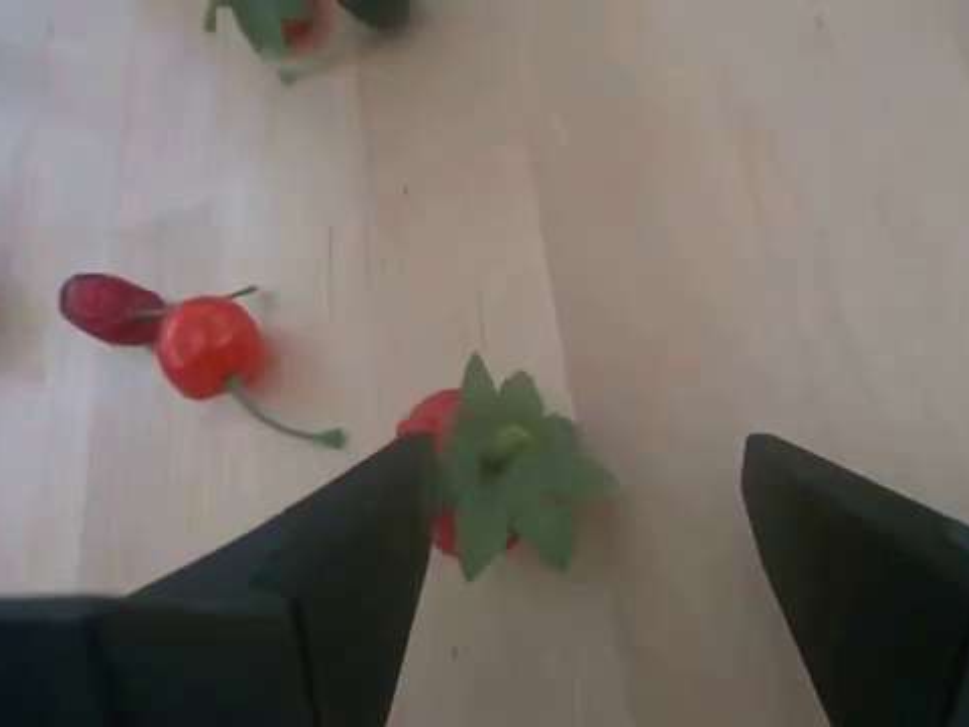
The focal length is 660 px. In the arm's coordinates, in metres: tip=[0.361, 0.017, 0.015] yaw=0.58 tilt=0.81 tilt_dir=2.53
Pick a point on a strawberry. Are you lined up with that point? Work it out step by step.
Strawberry: pixel (489, 463)
Where the gripper would land if lowered straight down: (626, 496)
Error right in the image: about -0.020 m
Error up in the image: about 0.004 m
Image right, in the arm's axes = (cos(yaw), sin(yaw)) = (cos(0.58), sin(0.58)) = (0.836, 0.548)
Image up, in the arm's axes = (-sin(yaw), cos(yaw)) = (-0.548, 0.836)
Move = error right * image right + error up * image up = -0.020 * (0.836, 0.548) + 0.004 * (-0.548, 0.836) = (-0.019, -0.008) m
Goal = tip + move = (0.361, 0.017) + (-0.019, -0.008) = (0.342, 0.009) m
Distance to move = sqrt((-0.019)^2 + (-0.008)^2) = 0.021 m
Lined up (within 0.02 m)? 0.021 >= 0.02, so no
